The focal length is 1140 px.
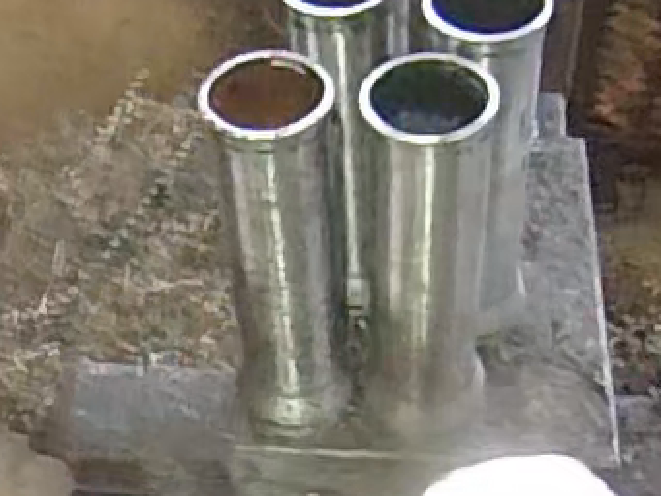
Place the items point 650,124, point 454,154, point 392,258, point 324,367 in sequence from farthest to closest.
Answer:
point 650,124 → point 324,367 → point 392,258 → point 454,154

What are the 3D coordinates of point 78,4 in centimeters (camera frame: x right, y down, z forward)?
(-51.0, -49.3, 228.5)

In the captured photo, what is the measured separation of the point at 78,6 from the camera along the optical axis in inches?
89.99

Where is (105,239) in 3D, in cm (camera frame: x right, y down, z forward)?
(-25.6, -1.0, 128.6)

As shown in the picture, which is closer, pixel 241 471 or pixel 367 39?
pixel 367 39

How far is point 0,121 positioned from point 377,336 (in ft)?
6.04

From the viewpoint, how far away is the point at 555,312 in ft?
1.95

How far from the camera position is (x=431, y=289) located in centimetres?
48.8

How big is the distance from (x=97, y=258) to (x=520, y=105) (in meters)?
0.86

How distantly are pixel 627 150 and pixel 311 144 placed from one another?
1.56 metres

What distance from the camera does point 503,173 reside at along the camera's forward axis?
0.51 m

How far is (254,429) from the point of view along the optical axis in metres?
0.56

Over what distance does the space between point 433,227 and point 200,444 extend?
0.708 ft

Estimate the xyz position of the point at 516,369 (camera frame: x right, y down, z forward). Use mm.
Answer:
(91, 59, 562)

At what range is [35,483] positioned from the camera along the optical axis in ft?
1.34

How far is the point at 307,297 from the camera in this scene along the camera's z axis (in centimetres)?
49.9

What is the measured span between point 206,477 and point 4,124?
1751mm

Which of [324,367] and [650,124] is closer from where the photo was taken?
[324,367]

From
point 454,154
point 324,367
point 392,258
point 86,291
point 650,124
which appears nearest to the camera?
point 454,154

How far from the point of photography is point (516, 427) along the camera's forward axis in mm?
543

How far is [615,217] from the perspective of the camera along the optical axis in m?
1.97

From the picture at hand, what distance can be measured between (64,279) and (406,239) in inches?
34.02

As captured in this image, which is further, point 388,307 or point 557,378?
point 557,378
